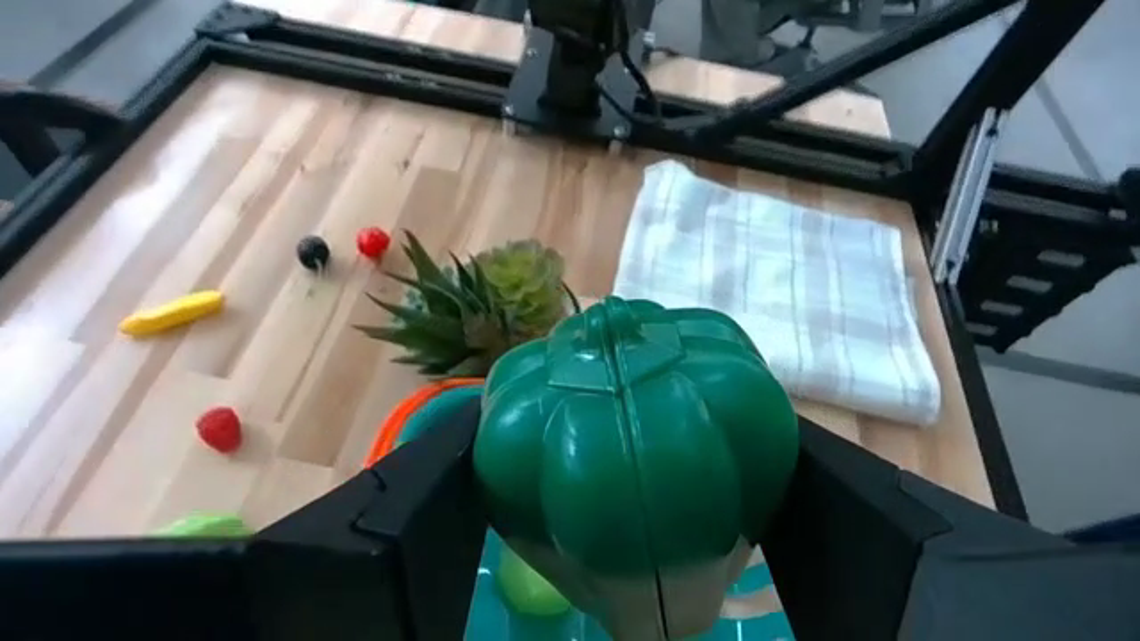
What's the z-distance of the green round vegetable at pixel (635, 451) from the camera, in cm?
7.1 centimeters

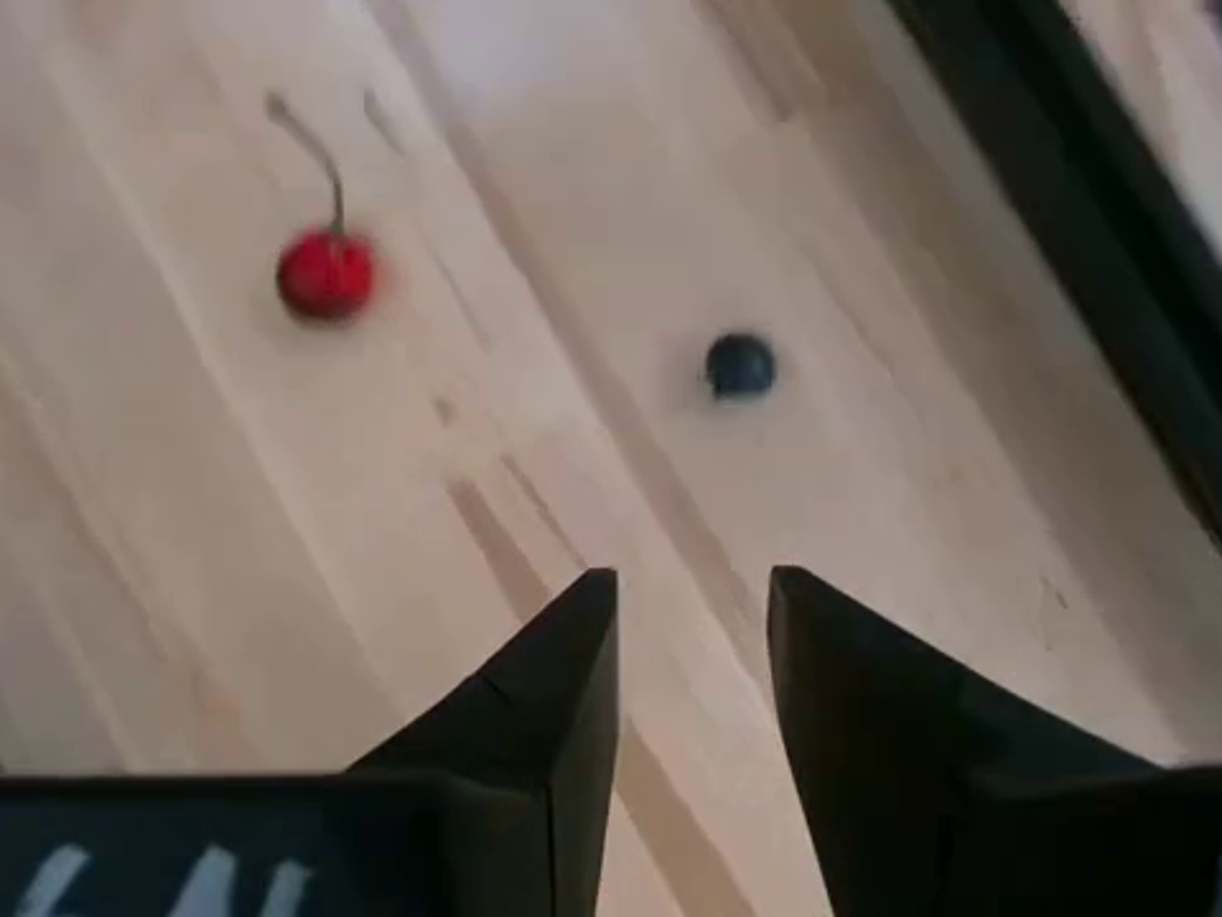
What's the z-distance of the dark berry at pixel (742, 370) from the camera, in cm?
17.2 centimeters

